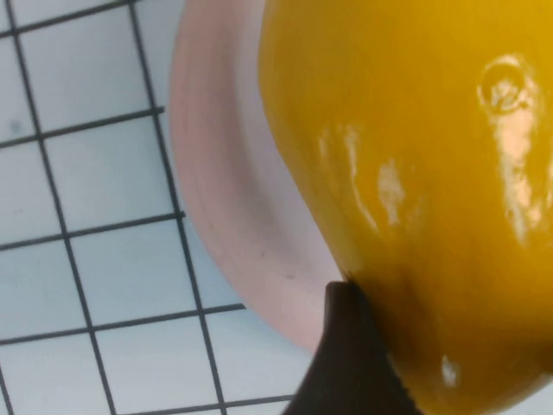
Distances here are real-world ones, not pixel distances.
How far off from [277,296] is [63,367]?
0.356ft

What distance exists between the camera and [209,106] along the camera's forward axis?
0.191 m

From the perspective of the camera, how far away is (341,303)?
0.099 m

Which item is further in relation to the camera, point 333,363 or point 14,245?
point 14,245

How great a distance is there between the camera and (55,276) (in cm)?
22.6

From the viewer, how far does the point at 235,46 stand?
0.190 meters

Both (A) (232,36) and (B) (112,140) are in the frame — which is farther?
(B) (112,140)

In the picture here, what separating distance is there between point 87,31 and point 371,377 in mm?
186

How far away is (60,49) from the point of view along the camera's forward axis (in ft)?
0.688

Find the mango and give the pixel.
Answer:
[415, 173]

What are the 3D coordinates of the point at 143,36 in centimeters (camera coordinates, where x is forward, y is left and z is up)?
(20.3, 5.0, 6.9)

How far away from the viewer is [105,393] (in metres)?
0.231

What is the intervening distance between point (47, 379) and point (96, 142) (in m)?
0.110

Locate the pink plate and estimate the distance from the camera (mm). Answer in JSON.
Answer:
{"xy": [225, 190], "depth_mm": 197}

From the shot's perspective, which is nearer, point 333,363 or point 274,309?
point 333,363

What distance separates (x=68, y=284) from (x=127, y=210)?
1.70 inches

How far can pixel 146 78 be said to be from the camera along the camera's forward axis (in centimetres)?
20.5

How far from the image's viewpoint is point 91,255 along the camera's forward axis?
22.1cm

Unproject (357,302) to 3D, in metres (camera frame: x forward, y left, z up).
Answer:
(0.100, -0.016, -0.017)
